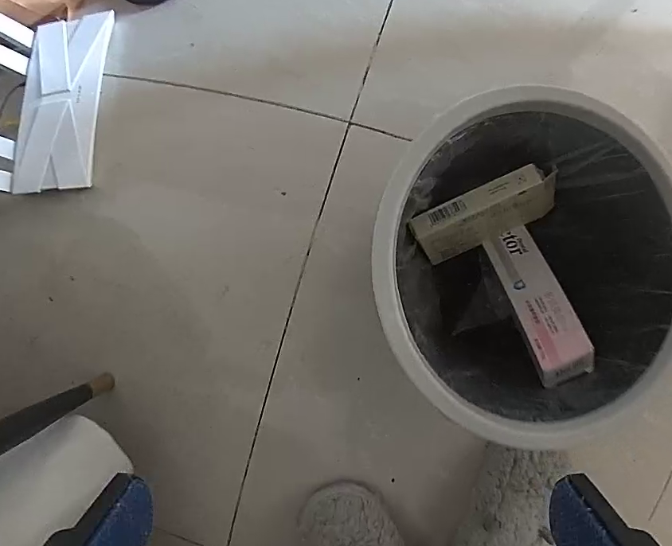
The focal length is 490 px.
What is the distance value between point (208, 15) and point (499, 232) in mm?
477

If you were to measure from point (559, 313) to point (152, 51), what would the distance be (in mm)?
596

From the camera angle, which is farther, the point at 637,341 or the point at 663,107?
the point at 663,107

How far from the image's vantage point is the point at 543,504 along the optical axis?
499 mm

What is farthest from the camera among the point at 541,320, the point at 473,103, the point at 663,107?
the point at 663,107

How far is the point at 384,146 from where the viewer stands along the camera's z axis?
0.579 meters

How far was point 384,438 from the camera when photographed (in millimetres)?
583

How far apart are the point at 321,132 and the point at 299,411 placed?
0.345m

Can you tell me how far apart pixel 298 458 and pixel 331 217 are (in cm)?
30.5

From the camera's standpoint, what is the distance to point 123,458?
48.3 cm

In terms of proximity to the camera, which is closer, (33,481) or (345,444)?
(33,481)

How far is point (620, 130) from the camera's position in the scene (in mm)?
299

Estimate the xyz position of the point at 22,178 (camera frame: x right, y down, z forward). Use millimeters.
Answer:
(-435, -145, 575)

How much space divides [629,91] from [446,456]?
1.839 feet

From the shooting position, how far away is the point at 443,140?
311 millimetres

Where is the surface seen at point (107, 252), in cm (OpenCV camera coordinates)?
(-30.2, -3.4, 60.1)

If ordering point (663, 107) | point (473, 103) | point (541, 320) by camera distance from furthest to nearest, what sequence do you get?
point (663, 107), point (541, 320), point (473, 103)

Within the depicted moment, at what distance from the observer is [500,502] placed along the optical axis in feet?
1.659

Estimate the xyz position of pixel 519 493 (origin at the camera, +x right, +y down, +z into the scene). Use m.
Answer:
(0.217, 0.255, 0.503)

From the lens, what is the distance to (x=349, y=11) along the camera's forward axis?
579 millimetres

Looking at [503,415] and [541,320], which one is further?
[541,320]

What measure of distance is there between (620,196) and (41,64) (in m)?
0.730

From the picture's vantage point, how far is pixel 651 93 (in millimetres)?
555
